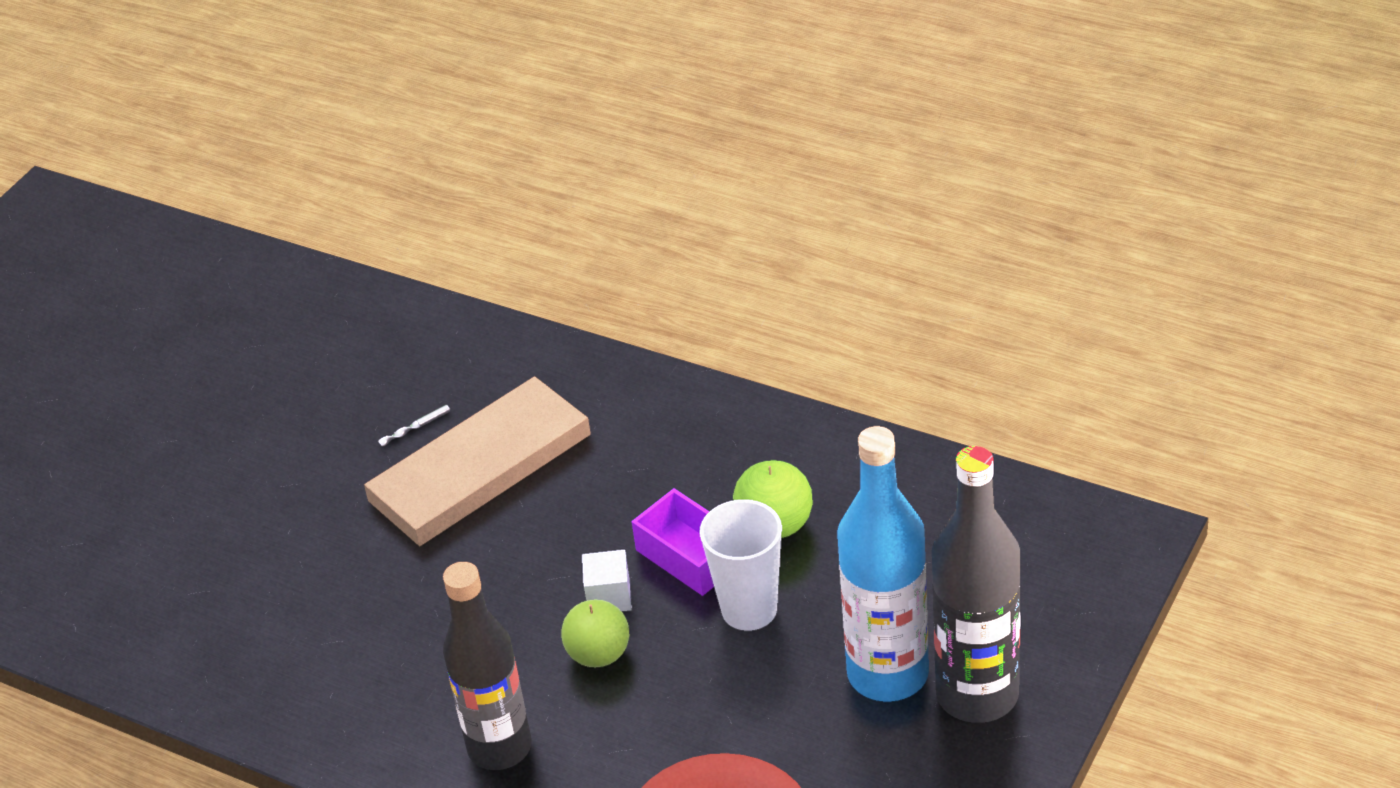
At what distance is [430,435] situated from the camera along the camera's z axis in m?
2.554

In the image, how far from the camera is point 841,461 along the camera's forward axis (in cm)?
247.6

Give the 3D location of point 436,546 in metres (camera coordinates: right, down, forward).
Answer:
(-0.261, 0.151, 2.439)

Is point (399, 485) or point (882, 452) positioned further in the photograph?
point (399, 485)

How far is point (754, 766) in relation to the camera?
7.191 feet

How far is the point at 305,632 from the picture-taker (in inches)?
93.35

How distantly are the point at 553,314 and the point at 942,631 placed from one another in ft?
5.710

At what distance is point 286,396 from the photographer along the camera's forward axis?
2616 mm

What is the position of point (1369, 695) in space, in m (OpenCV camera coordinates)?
(0.856, 0.386, 3.145)

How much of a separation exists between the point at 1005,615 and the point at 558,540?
1.656 ft

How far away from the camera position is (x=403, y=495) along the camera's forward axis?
96.78 inches

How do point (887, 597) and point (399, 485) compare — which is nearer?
point (887, 597)

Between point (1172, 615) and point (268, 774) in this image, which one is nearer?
point (268, 774)

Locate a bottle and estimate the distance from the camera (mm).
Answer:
(883, 579), 2134 mm

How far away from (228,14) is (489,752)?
257.8 cm

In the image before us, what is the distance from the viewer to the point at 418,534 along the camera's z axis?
2.429m

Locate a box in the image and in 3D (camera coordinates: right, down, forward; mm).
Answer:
(477, 460), at (-225, 67, 2485)

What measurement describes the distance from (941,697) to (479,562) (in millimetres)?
487

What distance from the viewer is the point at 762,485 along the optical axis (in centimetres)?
236.4
